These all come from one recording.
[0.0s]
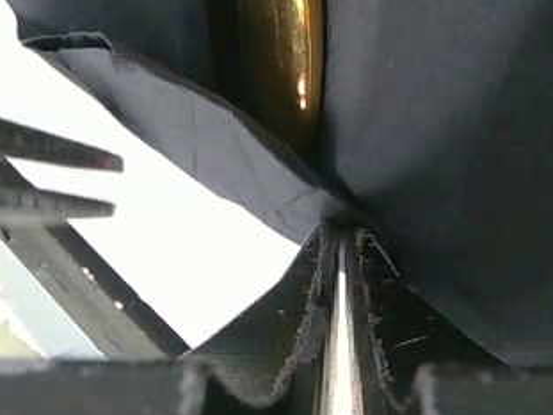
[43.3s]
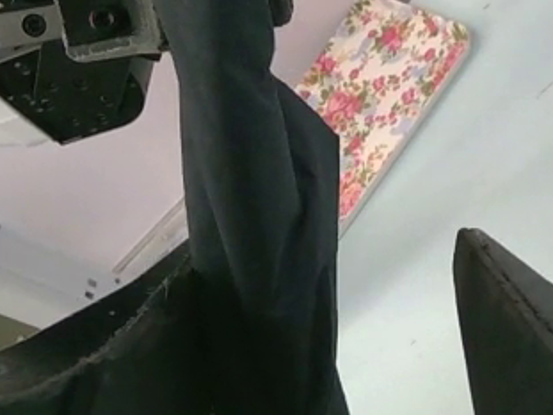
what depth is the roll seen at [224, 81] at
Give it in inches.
3.9
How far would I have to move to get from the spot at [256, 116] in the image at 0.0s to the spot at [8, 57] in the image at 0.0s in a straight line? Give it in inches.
6.6
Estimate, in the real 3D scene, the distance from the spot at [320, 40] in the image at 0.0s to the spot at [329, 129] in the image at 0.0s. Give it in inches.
0.8
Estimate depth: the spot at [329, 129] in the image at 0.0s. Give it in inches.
5.2
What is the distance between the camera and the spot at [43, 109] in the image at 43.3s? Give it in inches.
13.0
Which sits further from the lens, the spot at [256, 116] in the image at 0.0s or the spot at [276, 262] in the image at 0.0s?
spot at [276, 262] in the image at 0.0s
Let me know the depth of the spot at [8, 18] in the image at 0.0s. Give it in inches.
9.8
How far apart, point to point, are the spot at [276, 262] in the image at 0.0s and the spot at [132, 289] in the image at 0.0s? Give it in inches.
6.6
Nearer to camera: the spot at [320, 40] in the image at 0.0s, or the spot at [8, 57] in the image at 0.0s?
spot at [320, 40] in the image at 0.0s
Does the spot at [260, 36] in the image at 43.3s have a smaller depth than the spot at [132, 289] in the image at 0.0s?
yes
